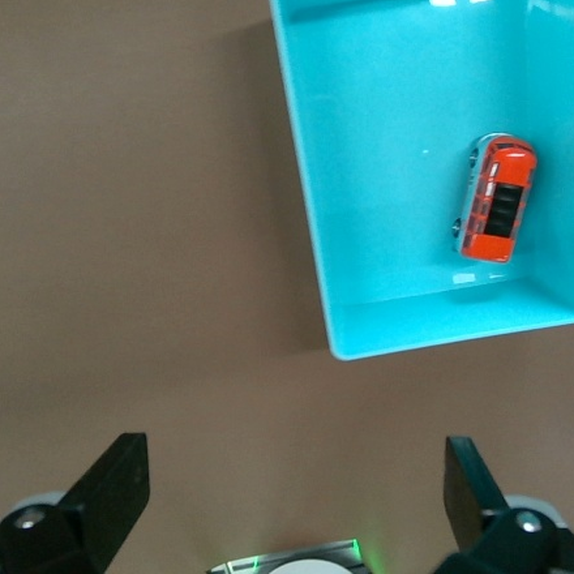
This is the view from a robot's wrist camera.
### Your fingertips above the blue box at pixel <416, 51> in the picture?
No.

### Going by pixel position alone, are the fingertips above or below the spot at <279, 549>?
Above.

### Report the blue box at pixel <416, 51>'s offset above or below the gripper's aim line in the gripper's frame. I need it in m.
0.222 m up.

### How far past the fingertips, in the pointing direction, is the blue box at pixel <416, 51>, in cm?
~33.7 cm.

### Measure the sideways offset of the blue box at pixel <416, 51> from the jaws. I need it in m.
0.091 m to the right.

